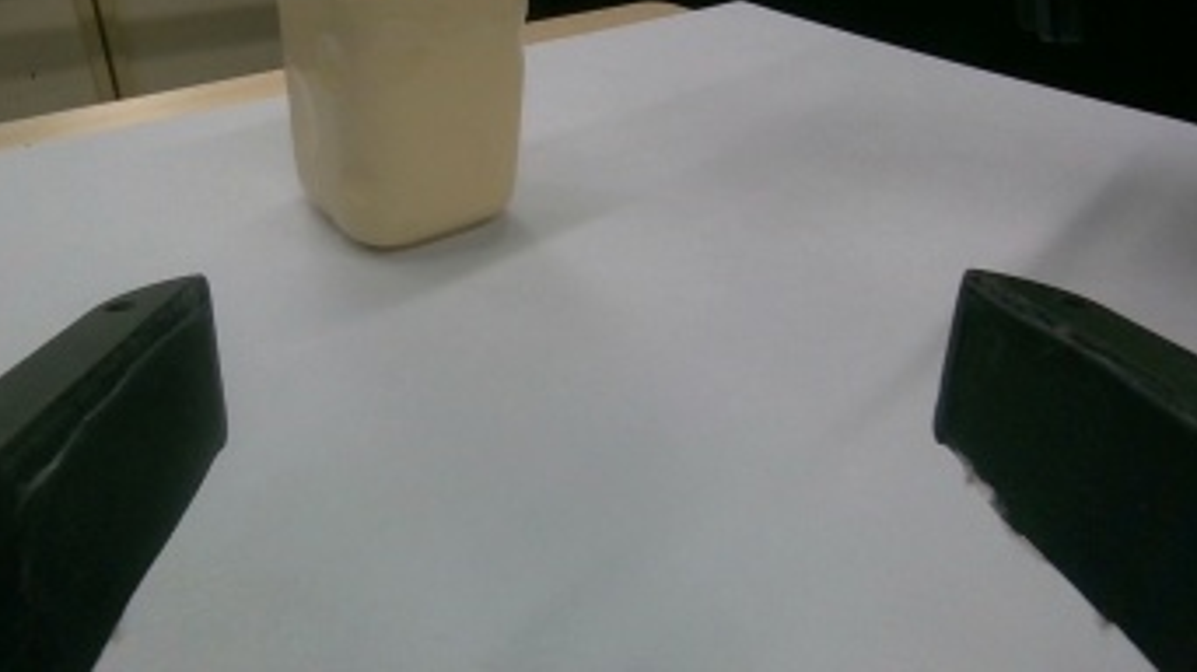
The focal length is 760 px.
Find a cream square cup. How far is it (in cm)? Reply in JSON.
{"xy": [404, 50], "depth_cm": 27.3}
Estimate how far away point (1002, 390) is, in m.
0.073
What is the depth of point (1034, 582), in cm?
20.1
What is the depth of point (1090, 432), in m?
0.064
